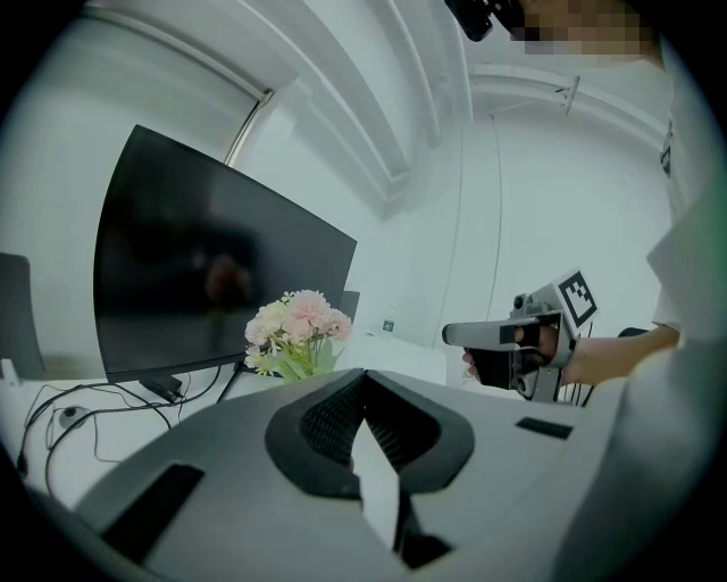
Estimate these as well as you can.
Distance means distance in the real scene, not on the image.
* **pixel [461, 395] / pixel [311, 293] distance:** 7.9in
* **pixel [366, 448] depth:** 10.8in
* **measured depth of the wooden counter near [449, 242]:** not visible
